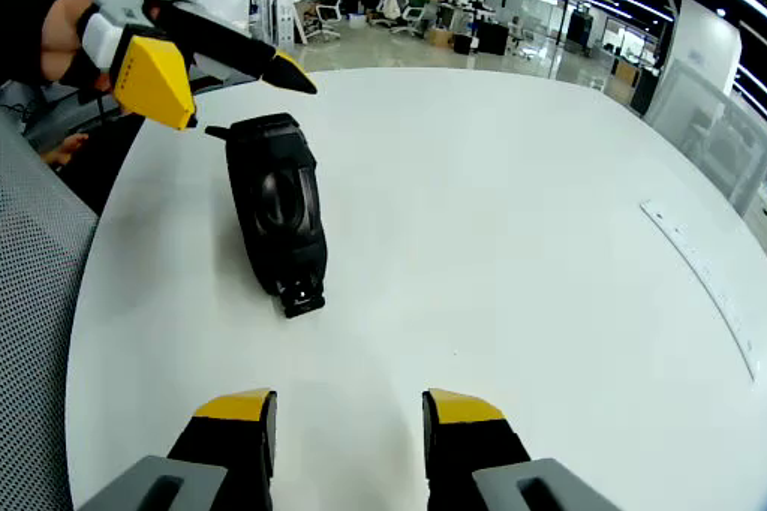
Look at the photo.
Operator: Edge to edge, how wide is the tape at <280, 213> in cm?
Robot: 4.8
